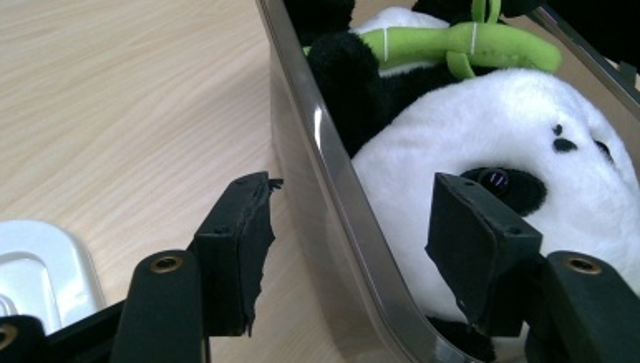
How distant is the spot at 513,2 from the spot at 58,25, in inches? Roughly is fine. 14in
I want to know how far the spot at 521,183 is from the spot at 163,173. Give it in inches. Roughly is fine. 9in
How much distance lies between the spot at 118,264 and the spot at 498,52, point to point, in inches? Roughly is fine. 9in
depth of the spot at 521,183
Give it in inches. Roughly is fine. 5in
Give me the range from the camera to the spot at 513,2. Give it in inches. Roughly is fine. 7in
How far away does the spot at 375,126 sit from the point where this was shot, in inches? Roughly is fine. 7in
